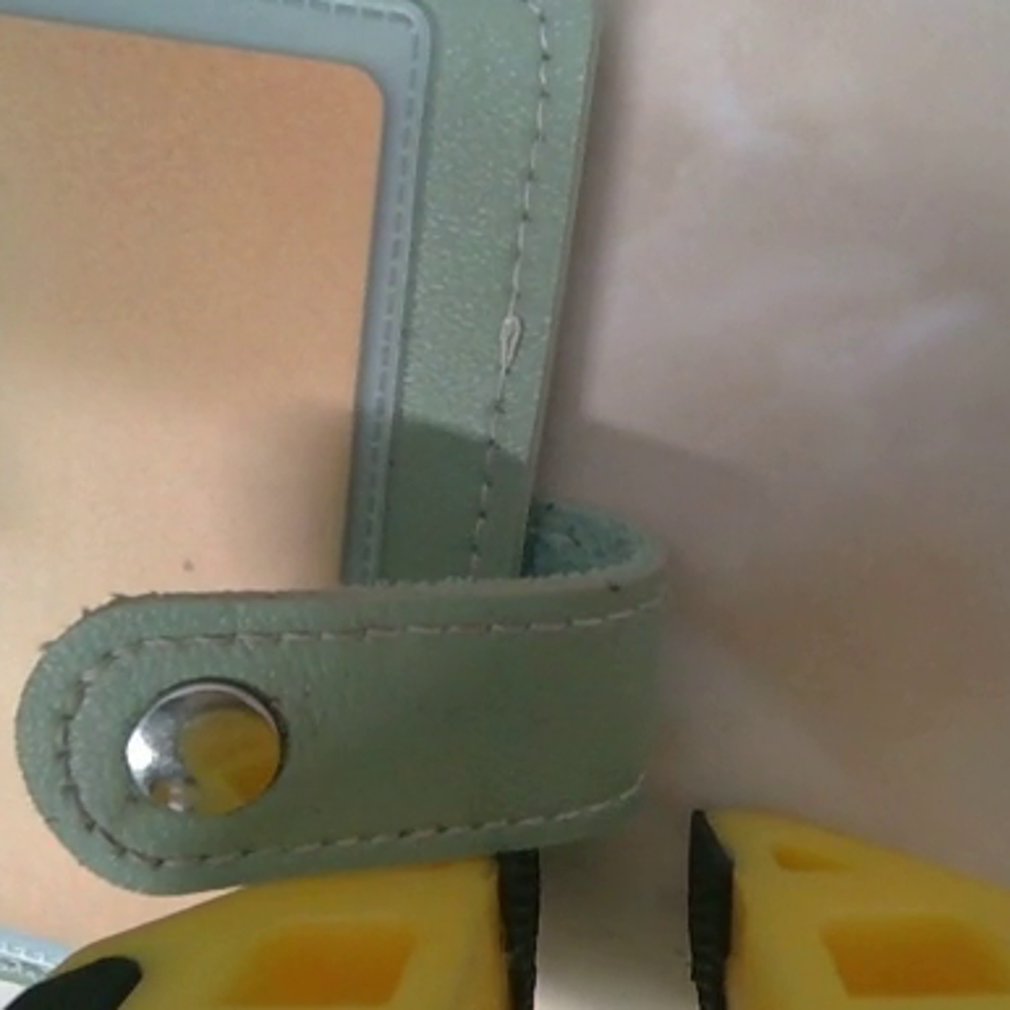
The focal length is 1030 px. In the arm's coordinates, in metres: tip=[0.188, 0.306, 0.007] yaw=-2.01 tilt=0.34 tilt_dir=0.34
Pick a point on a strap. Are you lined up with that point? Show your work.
Strap: at (464, 718)
Where the gripper would land: (619, 850)
Error right in the picture ~ -0.007 m
Error up in the picture ~ 0.021 m
Picture right, in the arm's axes = (cos(yaw), sin(yaw)) = (cos(-2.01), sin(-2.01)) = (-0.425, -0.905)
Picture up, in the arm's axes = (-sin(yaw), cos(yaw)) = (0.905, -0.425)
Move = error right * picture right + error up * picture up = -0.007 * (-0.425, -0.905) + 0.021 * (0.905, -0.425) = (0.022, -0.003) m
Target = tip + move = (0.188, 0.306) + (0.022, -0.003) = (0.210, 0.303) m
Length of the move = sqrt(0.022**2 + (-0.003)**2) = 0.022 m
Lined up (within 0.02 m)? 0.022 >= 0.02, so no
